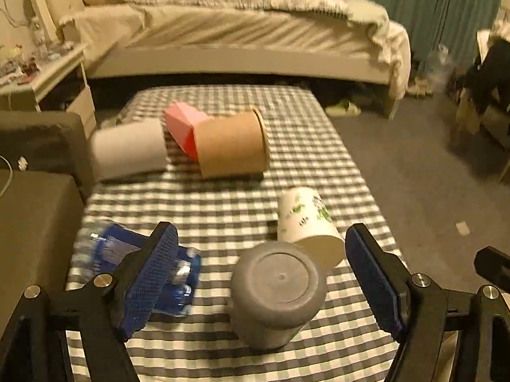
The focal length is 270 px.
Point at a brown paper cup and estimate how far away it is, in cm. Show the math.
Position in the image: (231, 145)
Edge pixels: (197, 152), (267, 138)
Size in the image = sqrt((267 - 197)**2 + (152 - 138)**2) = 71 px
Actual size ~ 8.7 cm
Distance from the camera = focal length * actual size / size in the image = 270 * 8.7 / 71 = 33.1 cm
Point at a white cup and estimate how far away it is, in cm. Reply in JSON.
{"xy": [306, 224], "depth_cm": 24.4}
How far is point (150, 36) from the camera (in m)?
1.134
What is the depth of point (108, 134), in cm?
31.2
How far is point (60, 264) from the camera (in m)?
0.492
